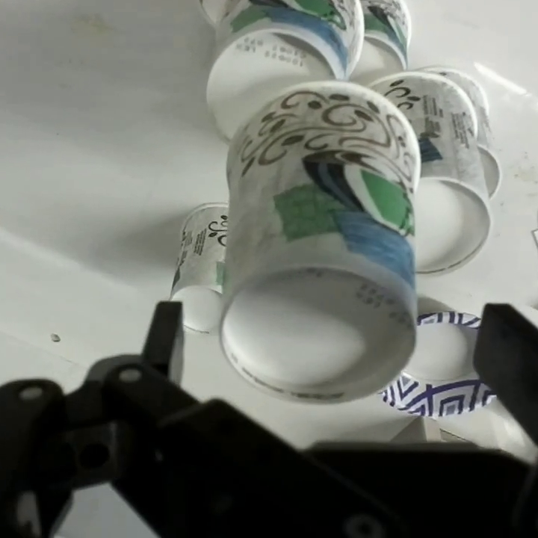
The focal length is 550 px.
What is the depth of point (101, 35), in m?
0.458
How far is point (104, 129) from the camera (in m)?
0.509
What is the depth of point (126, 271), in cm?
60.6
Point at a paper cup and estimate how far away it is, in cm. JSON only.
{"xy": [319, 329], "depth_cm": 19.5}
